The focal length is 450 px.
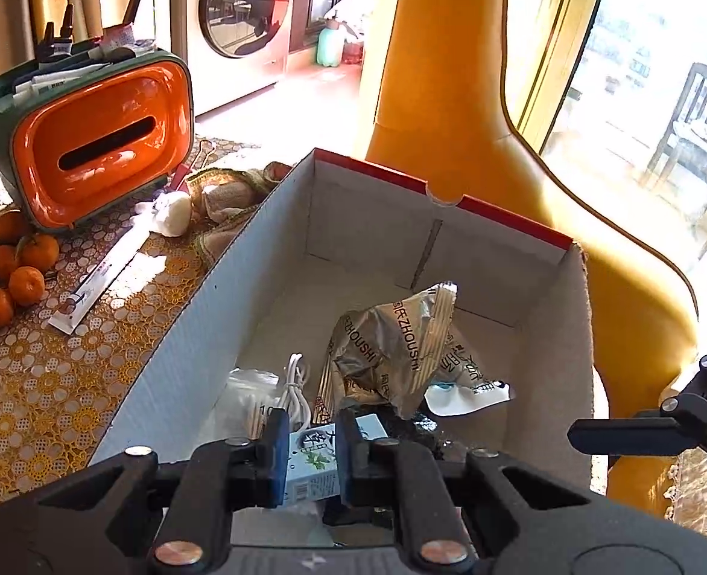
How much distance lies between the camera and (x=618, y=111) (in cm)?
173.9

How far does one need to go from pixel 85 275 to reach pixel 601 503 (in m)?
0.39

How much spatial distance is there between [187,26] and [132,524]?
1592 mm

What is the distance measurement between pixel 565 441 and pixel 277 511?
17.1 centimetres

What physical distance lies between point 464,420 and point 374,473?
0.24 m

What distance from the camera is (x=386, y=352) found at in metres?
0.27

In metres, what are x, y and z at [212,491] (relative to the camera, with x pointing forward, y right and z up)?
(0.072, -0.025, -0.036)

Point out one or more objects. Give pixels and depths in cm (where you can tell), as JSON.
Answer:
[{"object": "yellow chair", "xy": [467, 91], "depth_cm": 53.1}, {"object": "orange desk organizer", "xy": [99, 145], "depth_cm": 33.9}, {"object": "light blue carton", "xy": [313, 465]}, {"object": "silver snack bag", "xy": [395, 345], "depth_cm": 26.8}, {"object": "white cable", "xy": [295, 387]}, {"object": "long white packet", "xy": [105, 284], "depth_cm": 33.5}]

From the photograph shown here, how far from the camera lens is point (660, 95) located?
62.84 inches

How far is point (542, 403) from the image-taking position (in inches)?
10.56

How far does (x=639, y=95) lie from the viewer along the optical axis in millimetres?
1656

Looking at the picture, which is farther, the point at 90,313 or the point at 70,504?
the point at 90,313

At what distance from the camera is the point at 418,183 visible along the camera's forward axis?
12.37 inches

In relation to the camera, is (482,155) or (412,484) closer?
(412,484)

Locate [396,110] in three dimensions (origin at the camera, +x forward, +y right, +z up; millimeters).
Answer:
(586, 61, 243)

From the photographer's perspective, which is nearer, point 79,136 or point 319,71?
point 79,136

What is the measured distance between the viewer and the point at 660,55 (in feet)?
4.98

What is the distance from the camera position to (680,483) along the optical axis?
0.45 metres
